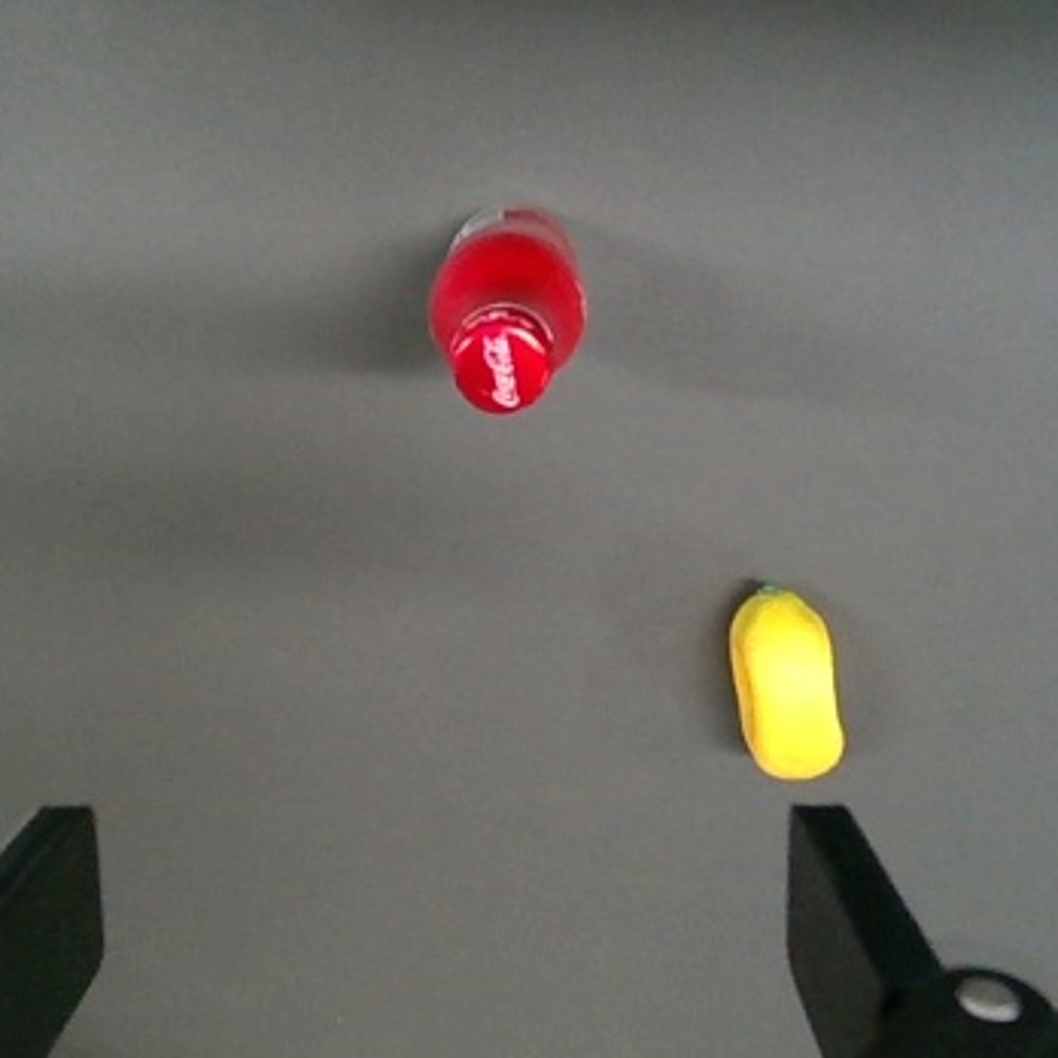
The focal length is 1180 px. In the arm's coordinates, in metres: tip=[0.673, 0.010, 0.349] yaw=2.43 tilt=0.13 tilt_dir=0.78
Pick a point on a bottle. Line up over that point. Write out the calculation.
Bottle: pixel (506, 302)
Going straight down, the gripper lands at: (490, 338)
Offset right in the picture: about 0.009 m
Offset up in the picture: about 0.041 m
Picture right, in the arm's axes = (cos(yaw), sin(yaw)) = (cos(2.43), sin(2.43)) = (-0.757, 0.653)
Picture up, in the arm's axes = (-sin(yaw), cos(yaw)) = (-0.653, -0.757)
Move = offset right * picture right + offset up * picture up = 0.009 * (-0.757, 0.653) + 0.041 * (-0.653, -0.757) = (-0.034, -0.025) m
Goal = tip + move = (0.673, 0.010) + (-0.034, -0.025) = (0.639, -0.015) m
Distance to move = sqrt((-0.034)^2 + (-0.025)^2) = 0.042 m
Lined up already (within 0.02 m)? 0.042 >= 0.02, so no
